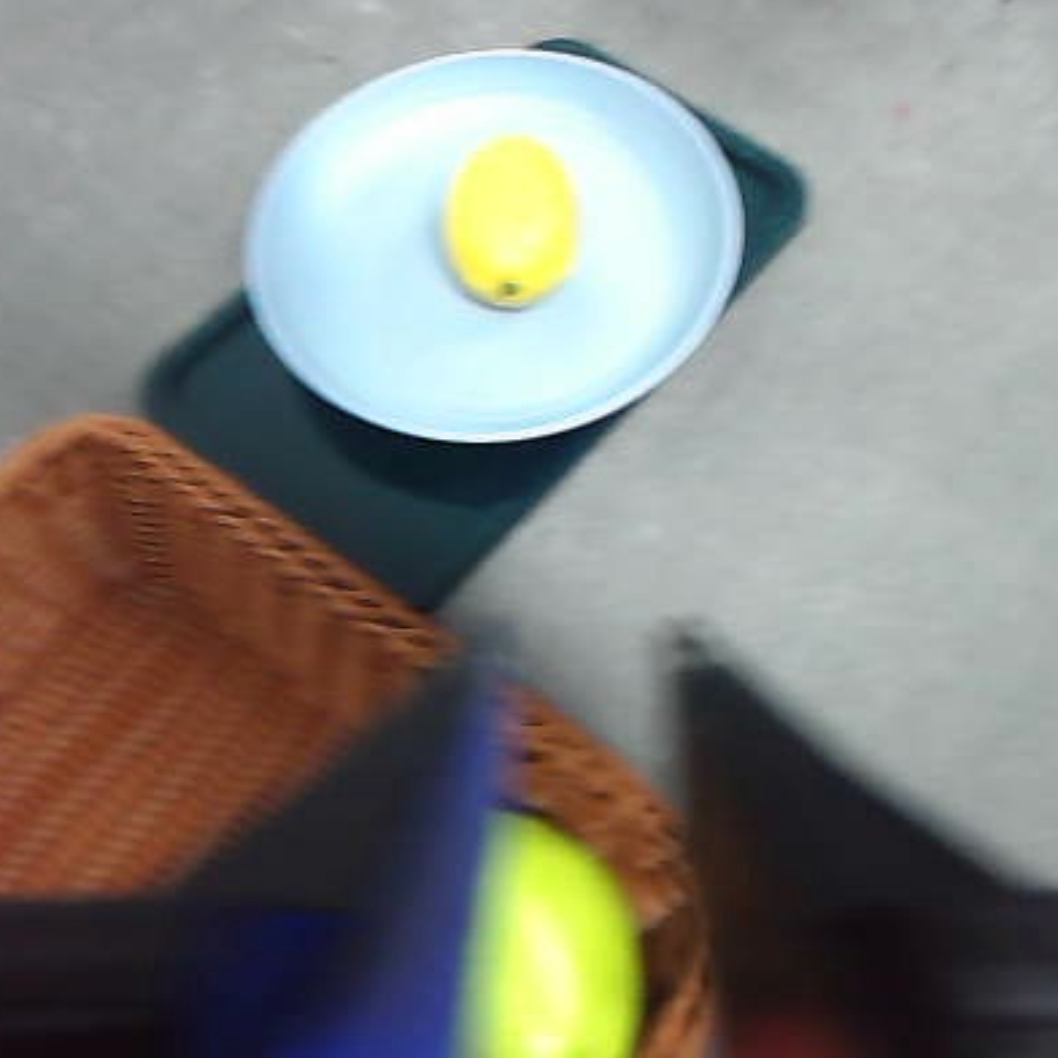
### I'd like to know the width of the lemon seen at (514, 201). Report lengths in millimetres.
53 mm or so.

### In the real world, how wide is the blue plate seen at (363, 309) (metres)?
Best guess: 0.21 m.

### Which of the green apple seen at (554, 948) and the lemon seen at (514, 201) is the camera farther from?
I'd go with the lemon.

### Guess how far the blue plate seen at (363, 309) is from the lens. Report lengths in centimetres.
Approximately 52 cm.

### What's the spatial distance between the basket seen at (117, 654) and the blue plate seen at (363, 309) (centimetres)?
Roughly 17 cm.

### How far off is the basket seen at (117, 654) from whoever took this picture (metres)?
0.45 m, roughly.

